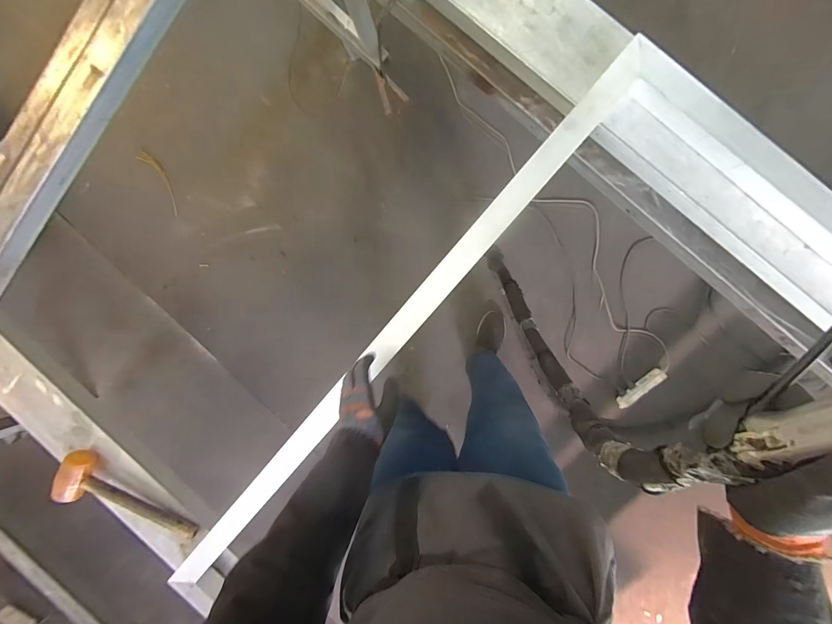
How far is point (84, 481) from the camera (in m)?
0.775
